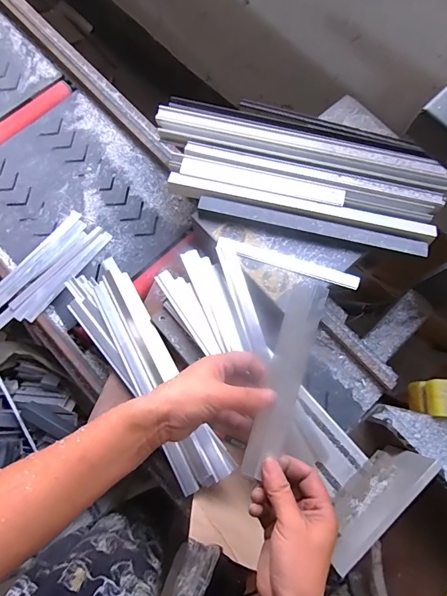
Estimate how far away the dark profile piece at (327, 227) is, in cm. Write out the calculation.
Edges: (197, 204), (428, 249)
Physical size: about 35.9 cm
Size in the image = sqrt((428 - 197)^2 + (249 - 204)^2) = 235 px
Focal length: about 390 px
Distance from the camera = focal length * physical size / size in the image = 390 * 35.9 / 235 = 59.6 cm
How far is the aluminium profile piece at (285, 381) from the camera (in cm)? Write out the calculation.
Edges: (311, 283), (256, 479)
Physical size: about 21.0 cm
Size in the image = sqrt((311 - 256)^2 + (479 - 283)^2) = 204 px
Distance from the camera = focal length * physical size / size in the image = 390 * 21.0 / 204 = 40.1 cm
